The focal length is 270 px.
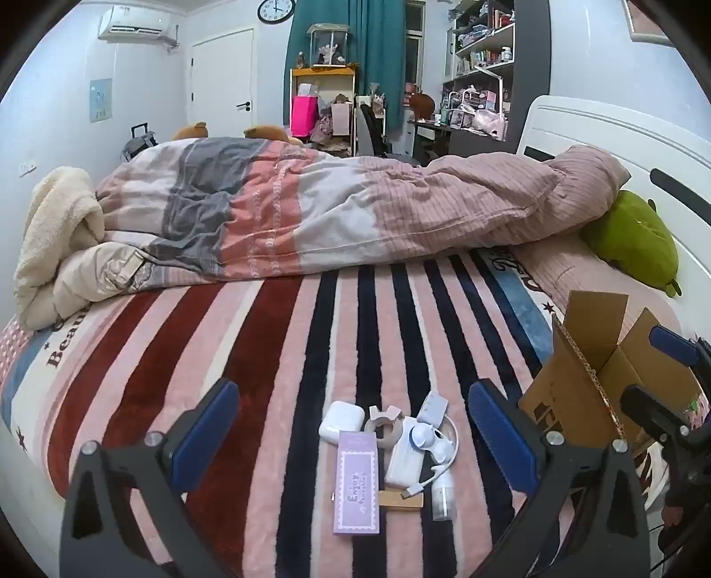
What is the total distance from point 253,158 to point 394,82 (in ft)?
7.765

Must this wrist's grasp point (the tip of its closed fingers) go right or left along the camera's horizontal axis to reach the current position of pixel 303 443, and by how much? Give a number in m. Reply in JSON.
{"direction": "left", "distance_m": 0.054}

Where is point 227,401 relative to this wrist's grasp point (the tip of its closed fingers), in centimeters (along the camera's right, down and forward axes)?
(-5.1, 0.6, -3.4)

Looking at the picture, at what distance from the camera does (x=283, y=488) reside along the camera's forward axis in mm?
218

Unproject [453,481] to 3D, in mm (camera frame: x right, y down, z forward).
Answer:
(106, 191, 230)

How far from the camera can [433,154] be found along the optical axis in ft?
6.025

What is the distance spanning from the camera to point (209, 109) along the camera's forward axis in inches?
86.61

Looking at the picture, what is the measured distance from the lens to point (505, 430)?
7.4cm

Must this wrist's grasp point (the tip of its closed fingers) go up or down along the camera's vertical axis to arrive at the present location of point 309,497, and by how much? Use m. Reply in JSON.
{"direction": "down", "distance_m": 0.158}

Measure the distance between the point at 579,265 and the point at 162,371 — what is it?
0.826 meters

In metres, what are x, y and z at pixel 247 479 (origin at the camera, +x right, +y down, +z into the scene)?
(-0.109, 0.182, 0.219)

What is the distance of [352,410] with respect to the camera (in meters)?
0.289

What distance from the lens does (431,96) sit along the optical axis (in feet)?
7.094

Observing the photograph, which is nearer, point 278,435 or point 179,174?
point 278,435

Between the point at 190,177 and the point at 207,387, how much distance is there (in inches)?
19.37

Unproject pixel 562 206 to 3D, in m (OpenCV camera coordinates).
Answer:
(0.474, -0.215, 0.460)

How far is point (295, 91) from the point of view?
79.35 inches

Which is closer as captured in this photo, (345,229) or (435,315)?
(435,315)

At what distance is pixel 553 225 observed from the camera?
0.491m

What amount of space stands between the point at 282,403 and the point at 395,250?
1.114 ft

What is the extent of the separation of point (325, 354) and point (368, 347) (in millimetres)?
61

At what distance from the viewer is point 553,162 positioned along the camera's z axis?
482mm

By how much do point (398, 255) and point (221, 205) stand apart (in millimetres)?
371

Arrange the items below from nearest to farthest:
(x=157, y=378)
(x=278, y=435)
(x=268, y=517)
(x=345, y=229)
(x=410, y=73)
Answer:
(x=268, y=517)
(x=278, y=435)
(x=157, y=378)
(x=345, y=229)
(x=410, y=73)

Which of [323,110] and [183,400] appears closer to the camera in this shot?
[183,400]

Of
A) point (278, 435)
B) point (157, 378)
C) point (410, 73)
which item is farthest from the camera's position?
point (410, 73)

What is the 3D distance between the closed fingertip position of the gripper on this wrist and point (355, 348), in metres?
0.251
